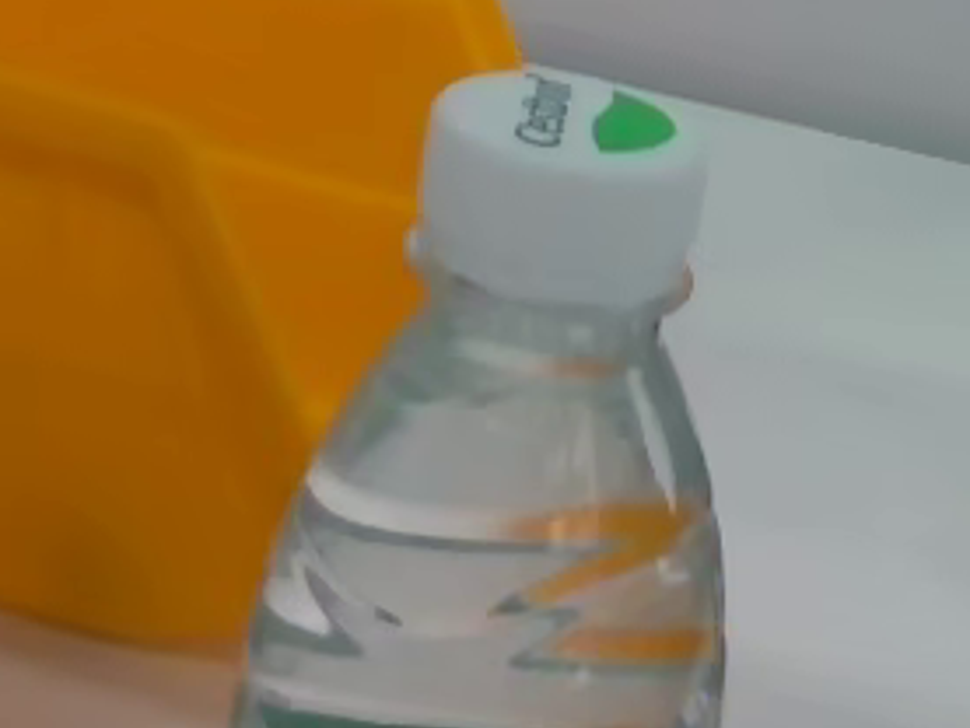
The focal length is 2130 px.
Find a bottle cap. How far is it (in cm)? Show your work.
Location: (562, 197)
Endpoints: (426, 170), (699, 212)
Apparent size = sqrt((699 - 426)^2 + (212 - 170)^2) = 276 px
Real size ≈ 3.0 cm
Depth = focal length * real size / apparent size = 2130 * 3.0 / 276 = 23.2 cm
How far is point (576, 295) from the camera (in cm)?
23.1
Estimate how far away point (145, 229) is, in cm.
38.9
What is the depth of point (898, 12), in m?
0.84
